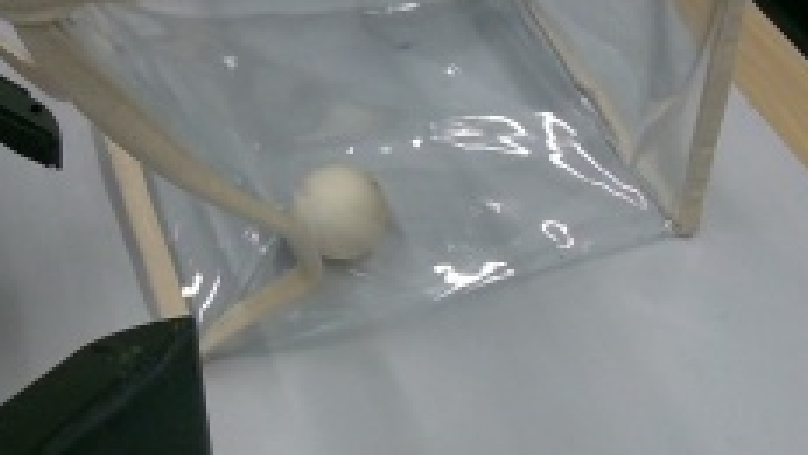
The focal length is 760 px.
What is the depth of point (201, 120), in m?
0.366
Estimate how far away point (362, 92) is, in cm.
39.6
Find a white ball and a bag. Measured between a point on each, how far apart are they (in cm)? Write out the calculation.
White ball: pixel (341, 208), depth ≈ 30.9 cm
Bag: pixel (393, 71), depth ≈ 41.0 cm
Gap in the image plane ≈ 8.6 cm
Depth gap = 41.0 − 30.9 = 10.1 cm
Distance = √(gap in the image plane² + depth gap²) = √(8.6² + 10.1²) = 13.3 cm
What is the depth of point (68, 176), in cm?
33.3
